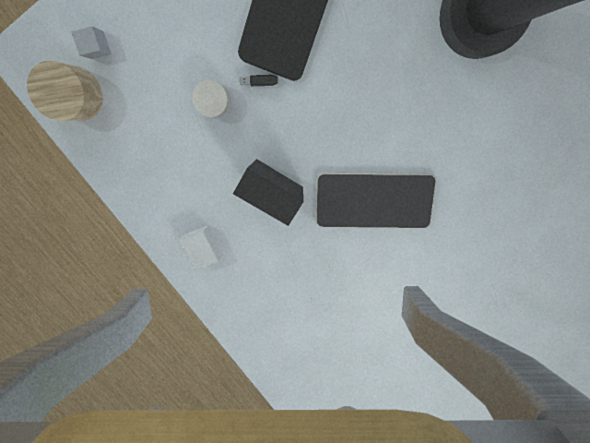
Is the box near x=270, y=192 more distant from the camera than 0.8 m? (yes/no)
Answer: no
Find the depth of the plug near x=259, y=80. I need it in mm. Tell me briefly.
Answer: The plug near x=259, y=80 lies at roughly 376 mm from the camera.
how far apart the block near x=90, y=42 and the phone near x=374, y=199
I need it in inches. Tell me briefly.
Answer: The distance from the block near x=90, y=42 to the phone near x=374, y=199 is 13.9 in.
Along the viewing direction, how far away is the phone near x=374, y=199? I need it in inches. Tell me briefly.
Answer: In this image, the depth of the phone near x=374, y=199 is roughly 16.4 in.
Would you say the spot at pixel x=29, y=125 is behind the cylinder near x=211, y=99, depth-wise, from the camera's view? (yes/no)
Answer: yes
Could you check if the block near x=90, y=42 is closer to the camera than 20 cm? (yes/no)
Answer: no
